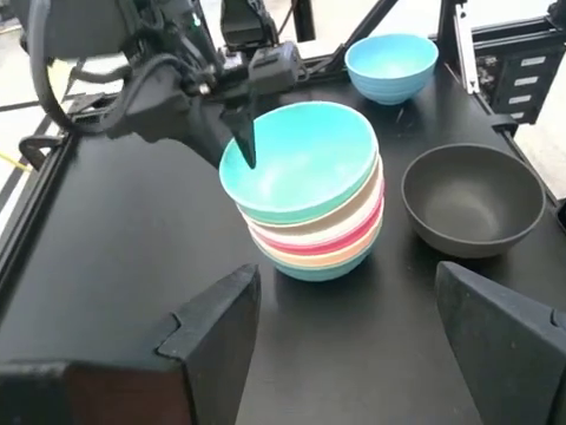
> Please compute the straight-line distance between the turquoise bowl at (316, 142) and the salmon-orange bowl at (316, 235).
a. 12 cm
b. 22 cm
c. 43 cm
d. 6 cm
a
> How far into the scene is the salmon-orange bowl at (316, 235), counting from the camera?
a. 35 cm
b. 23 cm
a
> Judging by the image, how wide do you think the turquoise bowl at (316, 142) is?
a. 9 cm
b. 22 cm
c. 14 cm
c
